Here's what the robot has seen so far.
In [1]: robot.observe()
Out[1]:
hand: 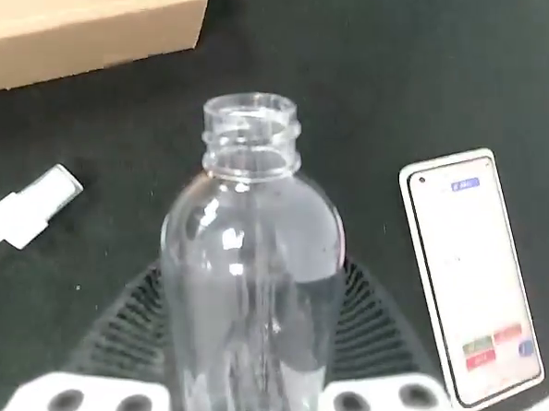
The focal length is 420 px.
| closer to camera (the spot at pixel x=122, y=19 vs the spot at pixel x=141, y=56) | the spot at pixel x=122, y=19 |
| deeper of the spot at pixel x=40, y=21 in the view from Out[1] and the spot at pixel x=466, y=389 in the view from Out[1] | the spot at pixel x=466, y=389 in the view from Out[1] |
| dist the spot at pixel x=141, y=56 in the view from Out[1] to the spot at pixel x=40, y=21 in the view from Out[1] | 8 cm |
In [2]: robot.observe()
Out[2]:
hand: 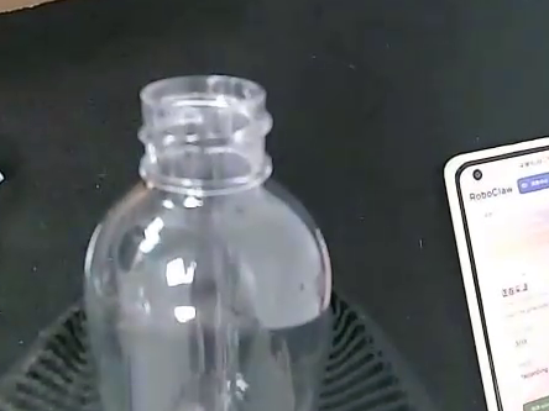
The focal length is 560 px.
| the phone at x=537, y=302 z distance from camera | 27 cm |
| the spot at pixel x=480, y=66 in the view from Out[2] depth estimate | 27 cm |
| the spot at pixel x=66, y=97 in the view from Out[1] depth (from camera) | 23 cm |
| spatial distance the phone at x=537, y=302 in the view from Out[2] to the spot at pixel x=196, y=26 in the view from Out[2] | 20 cm |
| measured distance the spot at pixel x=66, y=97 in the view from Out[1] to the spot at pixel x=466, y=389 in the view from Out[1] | 30 cm |
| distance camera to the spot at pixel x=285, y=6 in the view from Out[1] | 27 cm |
